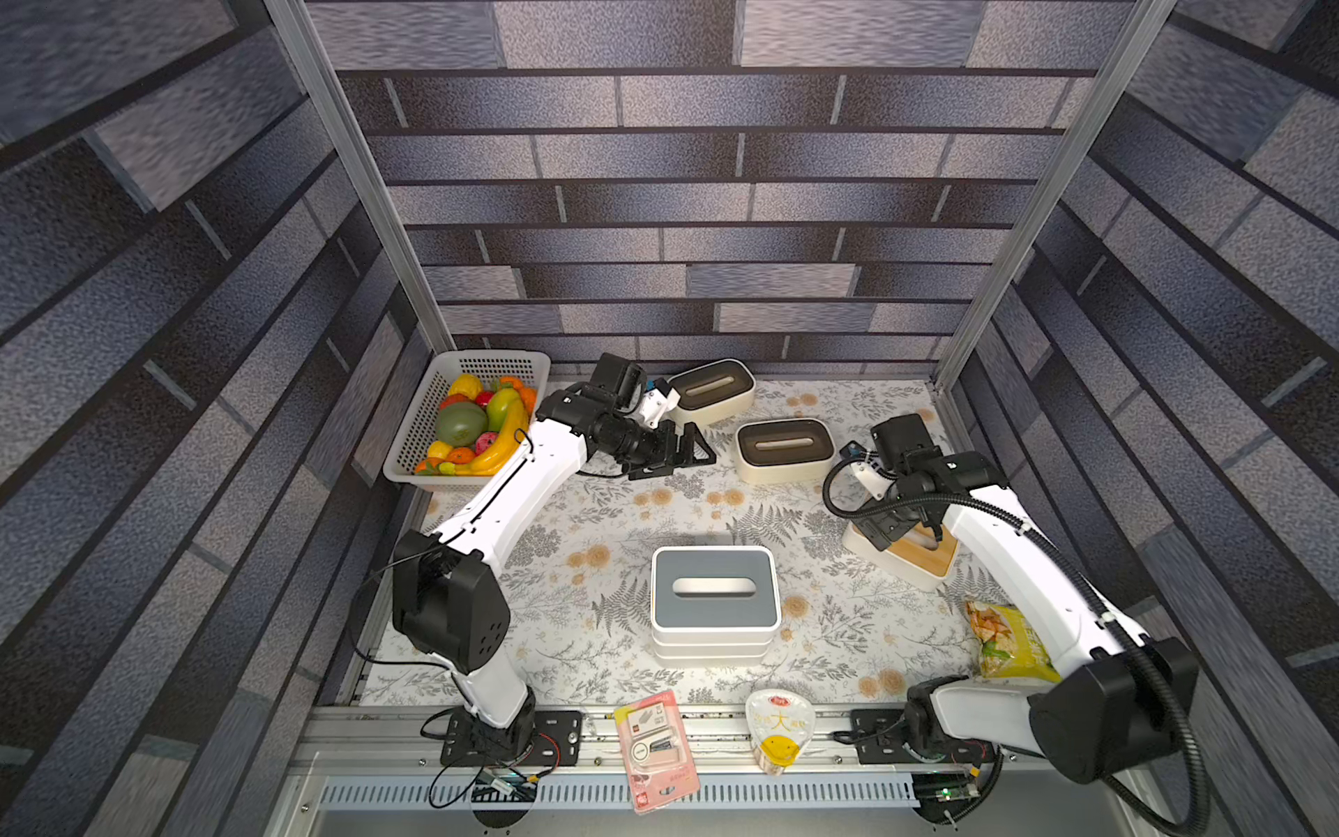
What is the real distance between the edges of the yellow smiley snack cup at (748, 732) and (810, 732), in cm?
8.3
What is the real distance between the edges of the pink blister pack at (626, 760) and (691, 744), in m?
0.097
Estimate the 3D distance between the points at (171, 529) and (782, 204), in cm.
100.2
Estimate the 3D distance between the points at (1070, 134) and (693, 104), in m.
0.625
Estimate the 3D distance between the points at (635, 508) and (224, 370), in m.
0.656
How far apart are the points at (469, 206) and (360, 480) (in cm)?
53.5
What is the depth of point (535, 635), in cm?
85.6
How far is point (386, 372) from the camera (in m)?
0.972
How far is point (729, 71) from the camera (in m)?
0.792
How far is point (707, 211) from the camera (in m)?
0.963
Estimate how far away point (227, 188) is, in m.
0.618
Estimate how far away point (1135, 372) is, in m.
0.744
